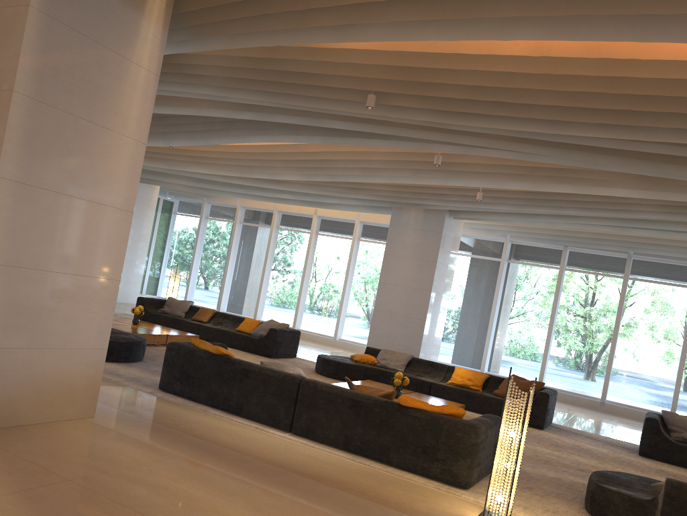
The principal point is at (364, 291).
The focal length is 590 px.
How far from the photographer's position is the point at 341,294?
16472 millimetres

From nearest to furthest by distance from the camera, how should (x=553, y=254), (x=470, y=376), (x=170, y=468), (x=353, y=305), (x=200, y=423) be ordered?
(x=170, y=468), (x=200, y=423), (x=470, y=376), (x=553, y=254), (x=353, y=305)

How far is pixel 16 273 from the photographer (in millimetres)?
4504

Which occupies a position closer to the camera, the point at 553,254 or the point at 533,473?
the point at 533,473

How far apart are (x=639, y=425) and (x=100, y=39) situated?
37.4 feet

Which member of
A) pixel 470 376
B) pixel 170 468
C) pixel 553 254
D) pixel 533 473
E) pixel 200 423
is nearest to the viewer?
pixel 170 468

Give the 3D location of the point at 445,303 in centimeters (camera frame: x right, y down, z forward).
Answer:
(182, 25, 1338)

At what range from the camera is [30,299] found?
464cm

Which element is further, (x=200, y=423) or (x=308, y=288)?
(x=308, y=288)

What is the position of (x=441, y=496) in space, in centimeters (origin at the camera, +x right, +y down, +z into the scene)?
(64, 170, 496)

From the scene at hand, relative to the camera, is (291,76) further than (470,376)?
No

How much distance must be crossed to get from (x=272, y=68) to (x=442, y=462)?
4440 millimetres

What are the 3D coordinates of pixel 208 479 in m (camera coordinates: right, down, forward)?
(-1.14, 1.36, 4.34)

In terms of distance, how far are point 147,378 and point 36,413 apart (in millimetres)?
2536

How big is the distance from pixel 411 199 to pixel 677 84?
6811mm

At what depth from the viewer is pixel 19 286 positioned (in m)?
4.54

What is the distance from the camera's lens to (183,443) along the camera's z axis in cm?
510

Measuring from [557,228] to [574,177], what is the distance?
200 inches

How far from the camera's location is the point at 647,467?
25.5ft

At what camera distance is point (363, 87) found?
6.31 metres

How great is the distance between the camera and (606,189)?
821 centimetres

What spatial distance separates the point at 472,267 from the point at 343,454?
995cm

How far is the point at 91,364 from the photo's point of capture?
524 centimetres
